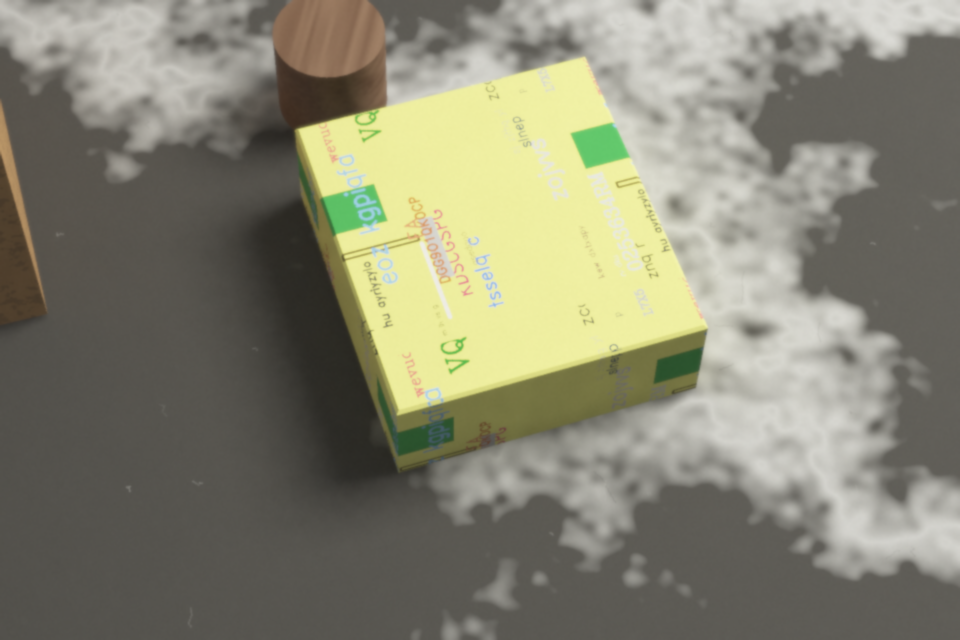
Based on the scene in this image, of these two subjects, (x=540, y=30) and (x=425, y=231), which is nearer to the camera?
(x=425, y=231)

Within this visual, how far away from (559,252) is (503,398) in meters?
0.039

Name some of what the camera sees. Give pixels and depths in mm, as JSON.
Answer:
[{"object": "box", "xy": [497, 262], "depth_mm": 505}]

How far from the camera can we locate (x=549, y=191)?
51.6cm

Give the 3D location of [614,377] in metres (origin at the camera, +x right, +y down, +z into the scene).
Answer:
(0.031, 0.013, 0.503)

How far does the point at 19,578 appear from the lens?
1.614 feet

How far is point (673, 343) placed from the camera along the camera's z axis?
19.61 inches

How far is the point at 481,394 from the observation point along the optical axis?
0.489m

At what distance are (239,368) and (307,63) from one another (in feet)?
0.259

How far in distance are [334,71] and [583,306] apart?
0.092 m

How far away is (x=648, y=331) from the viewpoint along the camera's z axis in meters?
0.496

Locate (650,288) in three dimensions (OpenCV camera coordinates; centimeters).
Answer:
(4.0, -0.7, 50.2)

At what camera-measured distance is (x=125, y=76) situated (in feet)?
1.868

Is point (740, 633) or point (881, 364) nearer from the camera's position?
point (740, 633)

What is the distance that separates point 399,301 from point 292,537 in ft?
0.197

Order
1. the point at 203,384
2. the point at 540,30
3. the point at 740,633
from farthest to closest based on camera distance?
the point at 540,30
the point at 203,384
the point at 740,633

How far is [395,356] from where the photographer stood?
49.1cm

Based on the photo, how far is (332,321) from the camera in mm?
530
